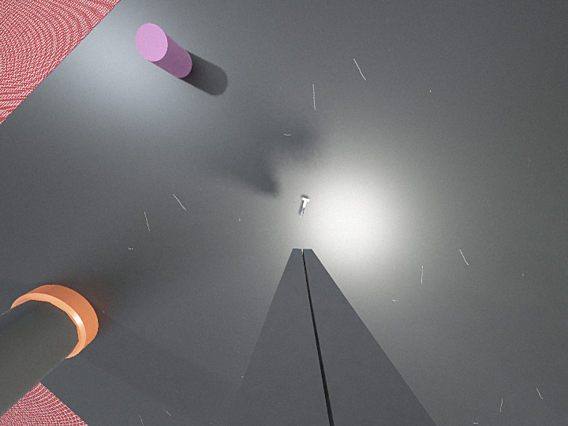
viewer distance to the bolt at pixel (304, 205) (centimetres) = 22.7
pixel (265, 189) camera range (centimetres) = 23.0
pixel (35, 195) or the cylinder at pixel (162, 50) in front = cylinder at pixel (162, 50)
sensor-to-pixel (509, 100) distance (centimetres) = 19.8
depth of pixel (87, 290) (centimetres) = 27.3
Distance (the cylinder at pixel (162, 50), the bolt at pixel (304, 205)) (centimetres) = 16.3
more distant: pixel (193, 409) or pixel (328, 186) = pixel (193, 409)
